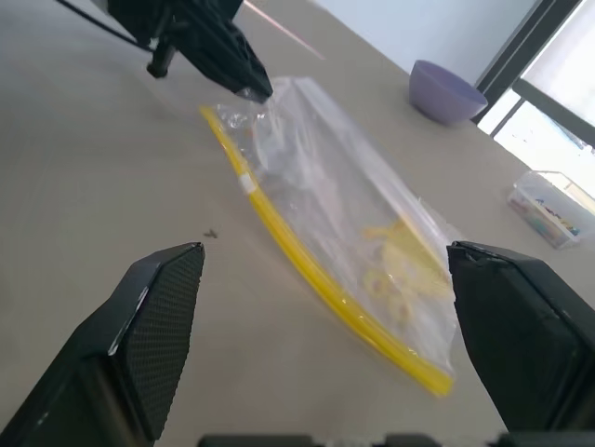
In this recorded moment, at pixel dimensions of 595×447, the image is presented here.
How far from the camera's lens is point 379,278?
0.882ft

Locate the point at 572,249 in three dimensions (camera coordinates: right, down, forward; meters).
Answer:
(0.345, 0.029, 0.448)

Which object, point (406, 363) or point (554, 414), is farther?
point (406, 363)

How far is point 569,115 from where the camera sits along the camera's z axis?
79.8 cm

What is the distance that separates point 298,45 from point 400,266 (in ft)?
1.445

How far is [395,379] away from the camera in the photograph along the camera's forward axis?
0.701ft

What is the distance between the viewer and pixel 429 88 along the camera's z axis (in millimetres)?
555

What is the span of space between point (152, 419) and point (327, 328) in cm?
16.2

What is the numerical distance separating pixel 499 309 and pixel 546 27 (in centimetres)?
94.7

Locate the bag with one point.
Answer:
[345,219]

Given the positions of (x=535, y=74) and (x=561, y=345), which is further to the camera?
(x=535, y=74)

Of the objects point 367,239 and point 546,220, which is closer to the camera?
point 367,239

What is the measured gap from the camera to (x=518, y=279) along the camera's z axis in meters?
0.071

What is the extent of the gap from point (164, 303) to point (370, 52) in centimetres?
80.2

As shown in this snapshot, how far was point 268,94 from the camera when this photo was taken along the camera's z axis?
26.7 centimetres

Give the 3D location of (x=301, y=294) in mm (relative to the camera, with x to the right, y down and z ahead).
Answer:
(5, 44, 231)

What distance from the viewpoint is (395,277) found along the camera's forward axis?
0.909 ft

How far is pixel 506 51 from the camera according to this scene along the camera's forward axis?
2.630 feet
